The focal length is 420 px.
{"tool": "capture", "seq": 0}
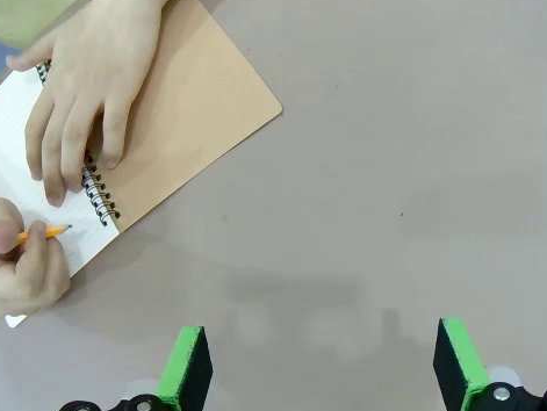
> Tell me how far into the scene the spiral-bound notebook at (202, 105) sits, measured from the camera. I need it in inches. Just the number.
11.0
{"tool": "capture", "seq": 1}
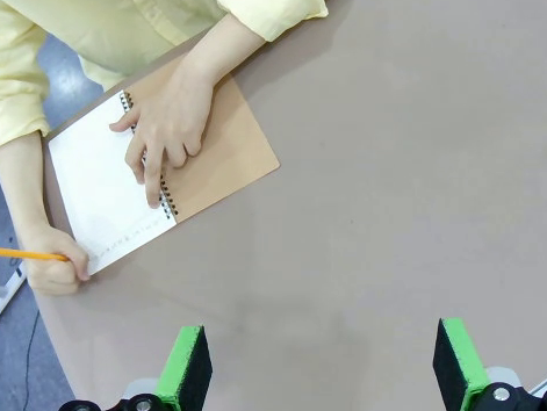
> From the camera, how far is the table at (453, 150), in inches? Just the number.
17.4
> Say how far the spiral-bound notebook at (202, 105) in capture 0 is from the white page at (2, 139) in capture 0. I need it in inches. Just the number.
7.9
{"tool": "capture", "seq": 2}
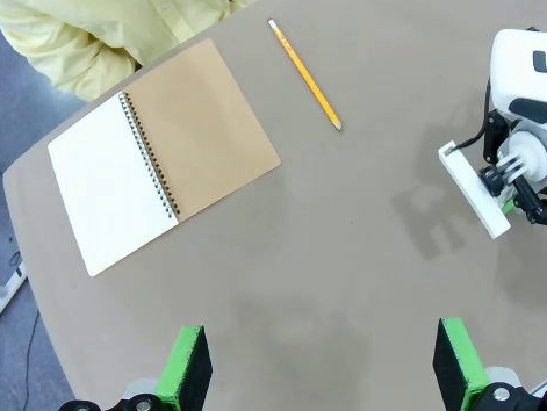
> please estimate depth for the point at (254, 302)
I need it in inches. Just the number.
18.0
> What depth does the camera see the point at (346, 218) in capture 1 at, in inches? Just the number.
17.8
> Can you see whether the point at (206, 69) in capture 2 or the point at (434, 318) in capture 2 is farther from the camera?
point at (206, 69) in capture 2
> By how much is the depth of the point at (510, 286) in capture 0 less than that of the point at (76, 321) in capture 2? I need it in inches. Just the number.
10.9
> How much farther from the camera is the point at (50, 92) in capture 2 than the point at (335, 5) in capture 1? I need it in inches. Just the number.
45.2
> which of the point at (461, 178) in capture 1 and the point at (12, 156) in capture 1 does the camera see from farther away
point at (12, 156) in capture 1
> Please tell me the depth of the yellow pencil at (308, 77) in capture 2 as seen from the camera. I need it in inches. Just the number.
19.1
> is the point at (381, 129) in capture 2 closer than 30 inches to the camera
yes
